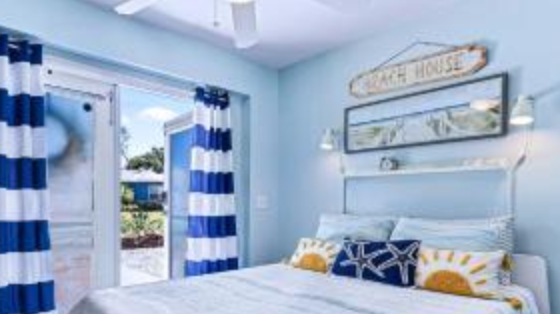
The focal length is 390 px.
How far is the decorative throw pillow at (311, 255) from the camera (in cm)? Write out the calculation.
Opposite edges: (294, 250), (335, 258)
Real size ≈ 30.4 cm
Apparent size = √((335 - 294)² + (258 - 250)²) = 42 px
Distance from the camera = focal length × real size / apparent size = 390 × 30.4 / 42 = 282.3 cm
